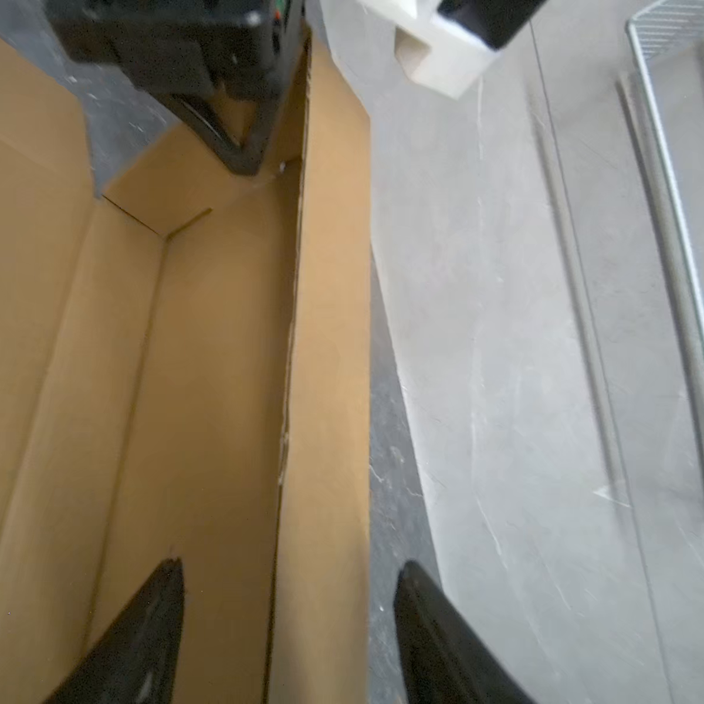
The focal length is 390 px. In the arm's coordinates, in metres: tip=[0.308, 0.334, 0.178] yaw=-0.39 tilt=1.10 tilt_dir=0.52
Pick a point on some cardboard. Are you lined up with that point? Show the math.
Cardboard: pixel (60, 382)
Going straight down, the gripper lands at: (286, 575)
Gap right in the image: about -0.007 m
Gap up in the image: about 0.069 m
Image right, in the arm's axes = (cos(yaw), sin(yaw)) = (cos(-0.39), sin(-0.39)) = (0.925, -0.380)
Image up, in the arm's axes = (-sin(yaw), cos(yaw)) = (0.380, 0.925)
Move = gap right * image right + gap up * image up = -0.007 * (0.925, -0.380) + 0.069 * (0.380, 0.925) = (0.020, 0.066) m
Goal = tip + move = (0.308, 0.334) + (0.020, 0.066) = (0.328, 0.400) m
Length of the move = sqrt(0.020^2 + 0.066^2) = 0.069 m
Lined up (within 0.02 m)? 0.069 >= 0.02, so no
